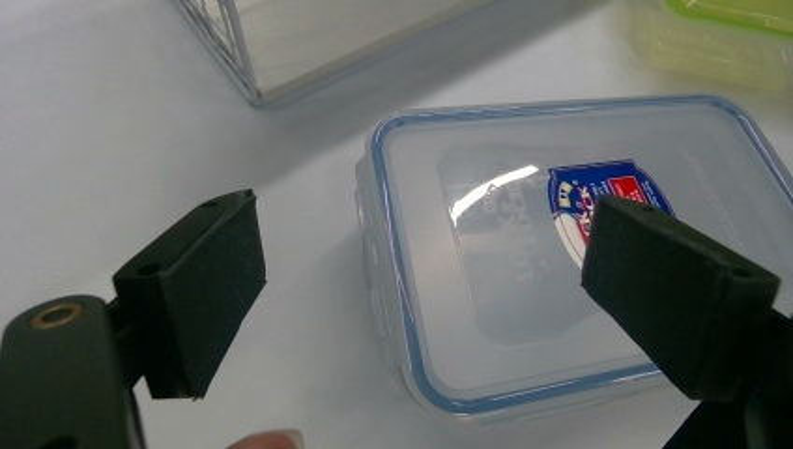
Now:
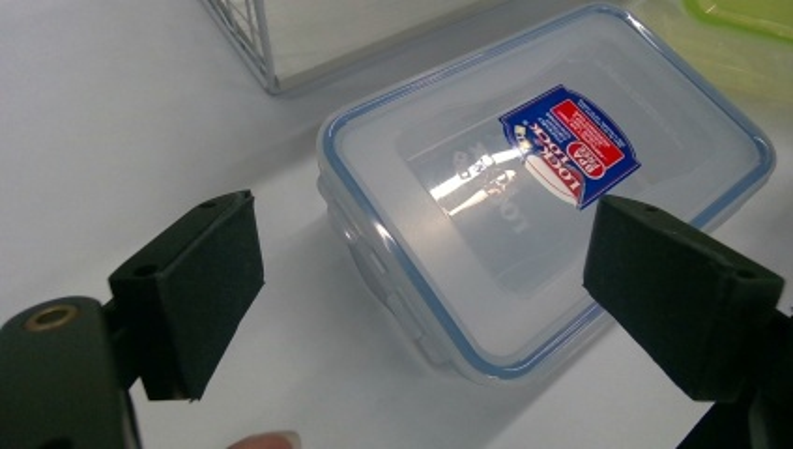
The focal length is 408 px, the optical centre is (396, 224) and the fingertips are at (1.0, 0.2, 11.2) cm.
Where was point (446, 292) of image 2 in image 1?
[422, 317]
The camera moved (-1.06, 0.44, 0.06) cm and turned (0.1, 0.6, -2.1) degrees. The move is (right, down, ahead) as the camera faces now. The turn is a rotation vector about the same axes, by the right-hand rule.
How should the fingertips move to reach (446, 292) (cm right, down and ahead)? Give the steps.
Match in image 1: (422, 317)
Lens distortion: small
Corrected for the turn = (422, 317) rotated by (-0.1, -0.6, 2.1) degrees = (414, 319)
Parallax in x = 414 - 446 = -32 px
Pixels from centre = 414 - 396 = 18 px
Depth = (focal length · move right - pixels from centre · move ahead) / parallax = (408 · (-1.06) - 18 · 0.06) / (-32) = (-432.48 - 1.08) / (-32) = -433.56 / (-32) = 13.5 cm
Right of the camera = (x - centre x) · depth / focal length = (446 - 396) · 13.5 / 408 = 1.7 cm
Down from the camera = (y - centre y) · depth / focal length = (292 - 224) · 13.5 / 408 = 2.2 cm
From the fingertips = (right, down, depth) - fingertips = (1.7, 2.2, 13.5) - (1.0, 0.2, 11.2) = (0.7, 2.0, 2.3) cm
Would the fingertips close on that exact spot? no
